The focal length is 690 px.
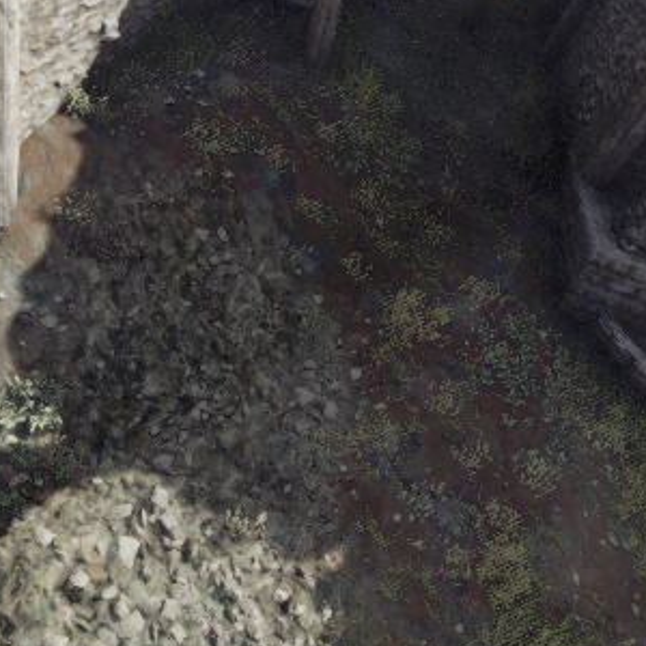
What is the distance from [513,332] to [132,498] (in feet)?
17.4

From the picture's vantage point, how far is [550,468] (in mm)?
8494

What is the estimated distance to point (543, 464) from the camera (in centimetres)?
852

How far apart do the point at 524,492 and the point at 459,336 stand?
82.1 inches

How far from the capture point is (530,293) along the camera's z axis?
10.2m

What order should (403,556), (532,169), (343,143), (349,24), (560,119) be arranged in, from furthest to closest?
(560,119)
(532,169)
(349,24)
(343,143)
(403,556)

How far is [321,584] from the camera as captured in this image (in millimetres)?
7237

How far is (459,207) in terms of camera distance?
10804mm

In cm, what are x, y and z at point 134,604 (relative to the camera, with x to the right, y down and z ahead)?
(-162, 236, 671)

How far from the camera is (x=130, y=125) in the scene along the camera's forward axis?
26.7ft

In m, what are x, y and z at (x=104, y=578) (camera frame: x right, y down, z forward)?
(-1.91, 2.16, 6.74)

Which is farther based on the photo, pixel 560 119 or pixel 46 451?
pixel 560 119

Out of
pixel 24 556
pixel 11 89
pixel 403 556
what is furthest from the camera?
pixel 403 556

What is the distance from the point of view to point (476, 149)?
11.8m

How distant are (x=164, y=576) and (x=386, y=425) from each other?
2.80m

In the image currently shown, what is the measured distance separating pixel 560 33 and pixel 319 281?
9.05 meters

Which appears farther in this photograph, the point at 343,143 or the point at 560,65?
the point at 560,65

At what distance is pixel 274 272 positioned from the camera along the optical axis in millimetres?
8935

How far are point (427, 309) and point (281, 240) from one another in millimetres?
2246

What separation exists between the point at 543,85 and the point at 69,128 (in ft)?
30.9

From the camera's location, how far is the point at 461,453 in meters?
8.33

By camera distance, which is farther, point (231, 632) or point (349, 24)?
point (349, 24)

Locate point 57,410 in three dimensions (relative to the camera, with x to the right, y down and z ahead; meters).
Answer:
(-2.63, 0.79, 7.30)
